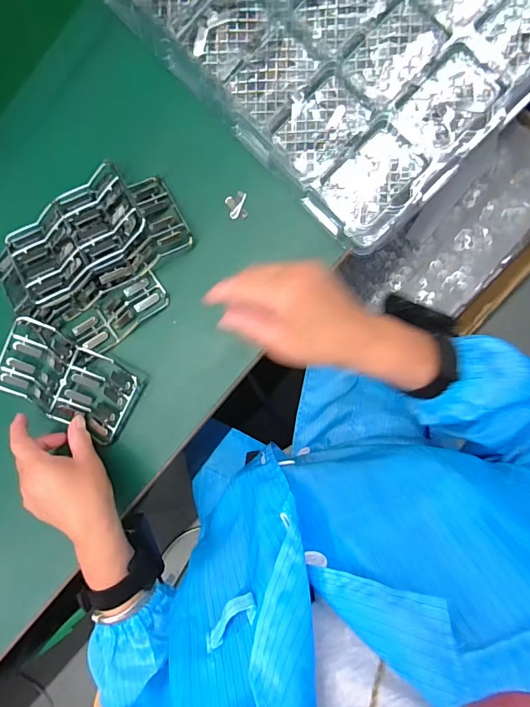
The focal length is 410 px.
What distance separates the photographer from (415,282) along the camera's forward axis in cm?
86.2

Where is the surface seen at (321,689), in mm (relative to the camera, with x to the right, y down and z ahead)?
(28, 168, 202)

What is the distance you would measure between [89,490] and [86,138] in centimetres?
40.7

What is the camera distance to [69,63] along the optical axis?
45.8 cm

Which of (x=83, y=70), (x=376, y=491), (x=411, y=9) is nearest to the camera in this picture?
(x=376, y=491)

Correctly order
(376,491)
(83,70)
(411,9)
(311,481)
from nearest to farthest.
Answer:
(376,491)
(311,481)
(411,9)
(83,70)

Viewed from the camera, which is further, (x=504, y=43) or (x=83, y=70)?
(x=83, y=70)

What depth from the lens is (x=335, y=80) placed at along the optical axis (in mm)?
408

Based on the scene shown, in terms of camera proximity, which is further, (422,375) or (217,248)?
(217,248)

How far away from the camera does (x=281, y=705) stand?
0.617 ft

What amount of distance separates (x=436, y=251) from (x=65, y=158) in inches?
27.84

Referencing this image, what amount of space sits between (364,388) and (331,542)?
32.8 cm

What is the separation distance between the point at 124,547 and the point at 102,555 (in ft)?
0.068

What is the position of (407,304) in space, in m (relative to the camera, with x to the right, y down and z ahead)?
(0.137, -0.047, 0.389)

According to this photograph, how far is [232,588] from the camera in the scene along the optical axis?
28.3cm

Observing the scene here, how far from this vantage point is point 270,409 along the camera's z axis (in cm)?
70.8

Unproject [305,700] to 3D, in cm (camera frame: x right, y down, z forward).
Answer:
(1.9, 16.1, 18.9)

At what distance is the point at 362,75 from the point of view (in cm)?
40.6

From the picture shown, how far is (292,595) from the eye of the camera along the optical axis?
22.7cm

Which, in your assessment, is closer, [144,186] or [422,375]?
[422,375]

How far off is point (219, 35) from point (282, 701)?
1.784 feet

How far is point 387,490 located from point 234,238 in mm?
294

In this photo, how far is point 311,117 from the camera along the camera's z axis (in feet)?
1.352
